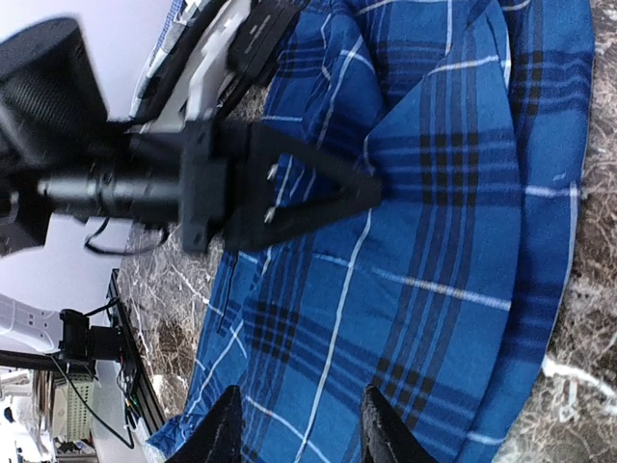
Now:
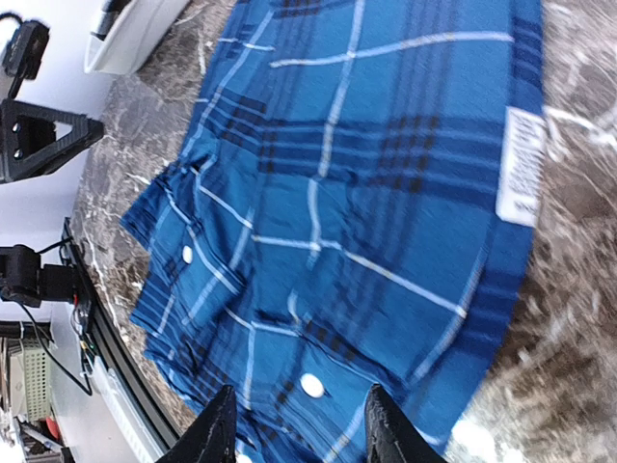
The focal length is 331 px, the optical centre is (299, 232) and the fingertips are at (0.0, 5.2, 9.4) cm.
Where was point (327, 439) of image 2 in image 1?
out of view
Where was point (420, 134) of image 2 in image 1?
[413, 392]
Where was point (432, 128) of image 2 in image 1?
[424, 392]
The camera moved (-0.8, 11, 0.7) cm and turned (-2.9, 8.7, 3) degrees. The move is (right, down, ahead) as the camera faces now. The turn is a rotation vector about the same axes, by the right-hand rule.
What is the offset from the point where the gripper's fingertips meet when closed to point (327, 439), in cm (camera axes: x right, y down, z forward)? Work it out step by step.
In image 1: out of view, so can't triangulate
Depth by eye ≈ 14.9 cm
Right of the camera ≈ 1.4 cm
Down from the camera ≈ 10.8 cm
From the fingertips = (right, down, depth) - fingertips = (1.4, 10.8, 14.9) - (0.0, 5.2, 9.4) = (1.4, 5.6, 5.5) cm
Between the fingers? no
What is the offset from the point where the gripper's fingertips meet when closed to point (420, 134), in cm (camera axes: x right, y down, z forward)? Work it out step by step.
In image 1: (413, 392)
Lens distortion: too large to triangulate
Depth by eye ≈ 13.8 cm
Right of the camera ≈ 5.5 cm
Down from the camera ≈ -4.4 cm
From the fingertips = (right, down, depth) - fingertips = (5.5, -4.4, 13.8) - (0.0, 5.2, 9.4) = (5.5, -9.6, 4.4) cm
Between the fingers? no
